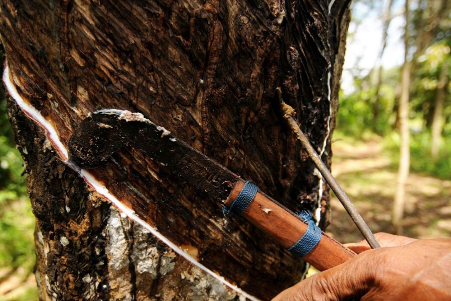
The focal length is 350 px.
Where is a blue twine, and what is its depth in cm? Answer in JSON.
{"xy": [307, 237], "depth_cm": 25.7}
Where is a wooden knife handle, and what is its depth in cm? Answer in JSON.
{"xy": [290, 229], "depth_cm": 25.6}
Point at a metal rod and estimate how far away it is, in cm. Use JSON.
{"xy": [334, 184], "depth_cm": 26.7}
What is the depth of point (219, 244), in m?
0.283
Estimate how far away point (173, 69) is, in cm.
23.4
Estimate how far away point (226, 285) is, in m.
0.295
